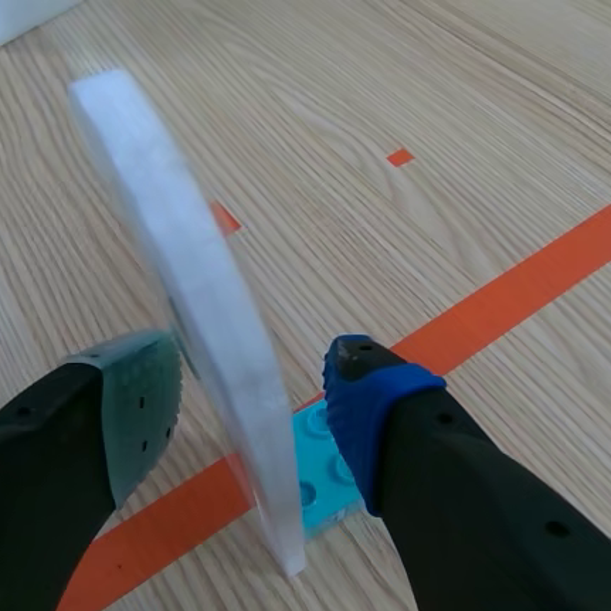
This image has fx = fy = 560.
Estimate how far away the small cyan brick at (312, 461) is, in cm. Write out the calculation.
Physical size ~ 3.7 cm
Opposite edges: (295, 413), (335, 522)
Apparent size = sqrt((335 - 295)**2 + (522 - 413)**2) = 116 px
Distance from the camera = focal length * physical size / apparent size = 560 * 3.7 / 116 = 17.9 cm
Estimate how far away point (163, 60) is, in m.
0.297
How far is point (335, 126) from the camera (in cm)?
26.3
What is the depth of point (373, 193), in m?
0.240
